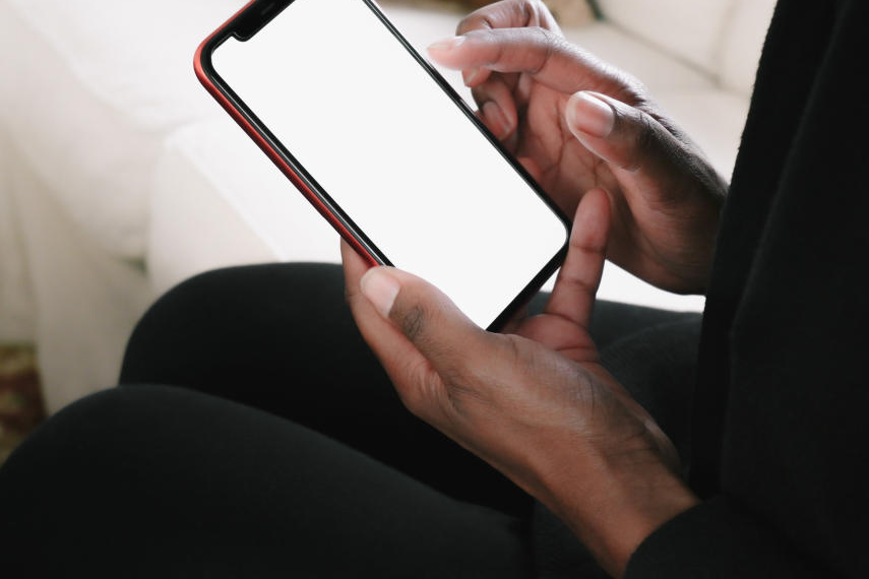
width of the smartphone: 6.3 centimetres
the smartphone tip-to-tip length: 14.2 centimetres
